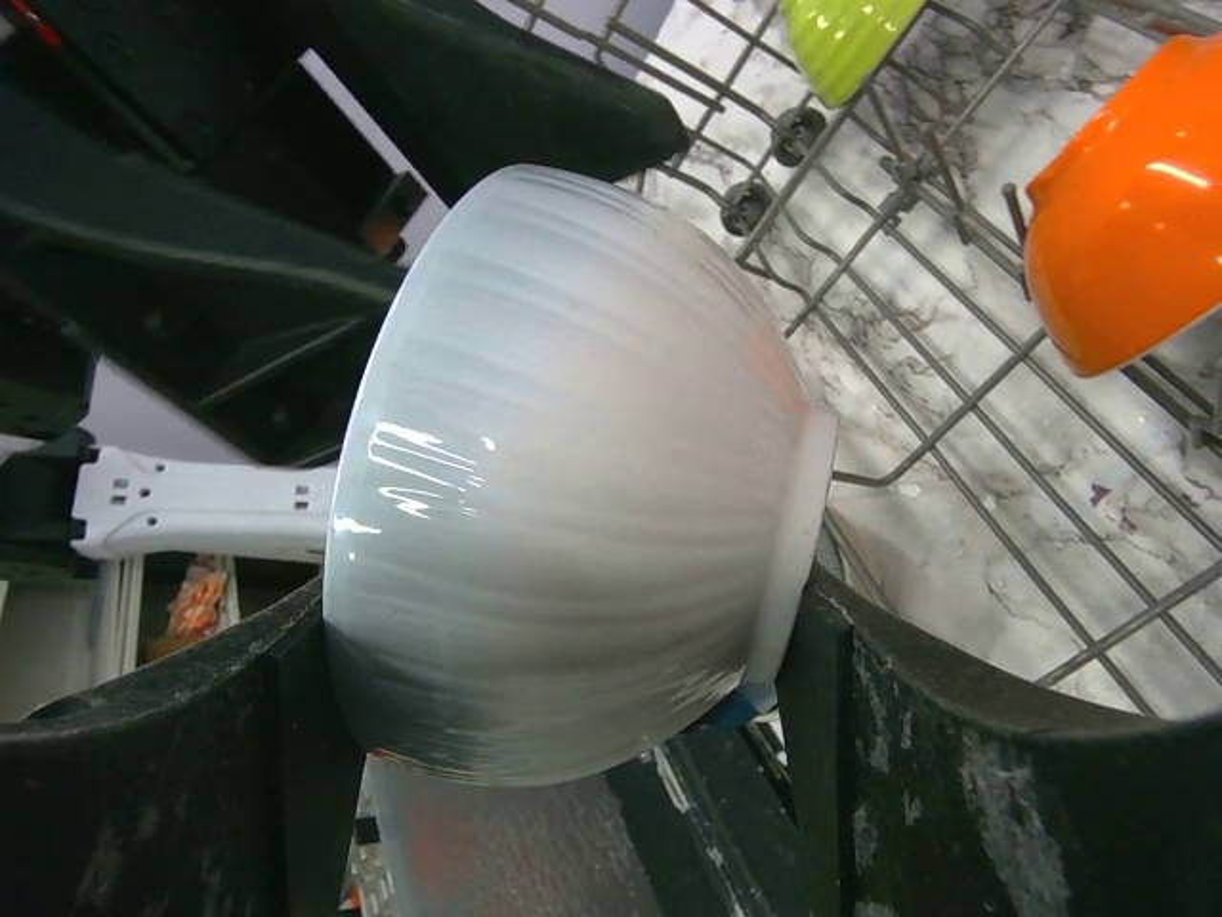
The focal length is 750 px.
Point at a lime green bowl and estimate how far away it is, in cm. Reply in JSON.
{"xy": [842, 39], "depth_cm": 31.7}
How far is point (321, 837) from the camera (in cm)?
10.1
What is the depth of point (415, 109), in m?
0.17
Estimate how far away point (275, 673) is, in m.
0.09
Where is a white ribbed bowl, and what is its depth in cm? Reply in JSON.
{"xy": [587, 459], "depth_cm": 9.9}
